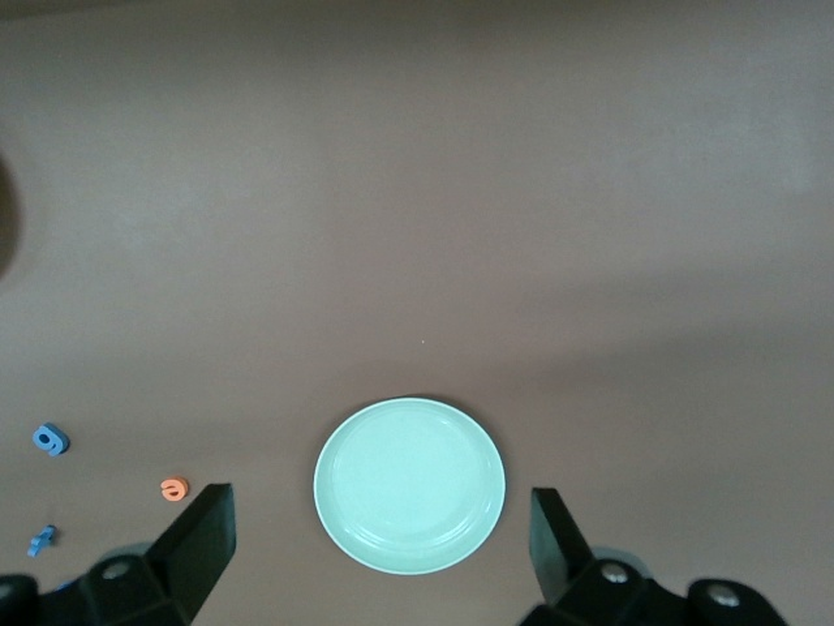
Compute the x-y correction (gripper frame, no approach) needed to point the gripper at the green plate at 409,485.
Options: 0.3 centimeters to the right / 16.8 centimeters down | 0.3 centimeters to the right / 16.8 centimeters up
0.3 centimeters to the right / 16.8 centimeters down
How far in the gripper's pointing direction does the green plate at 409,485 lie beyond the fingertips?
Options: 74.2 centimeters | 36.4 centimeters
36.4 centimeters
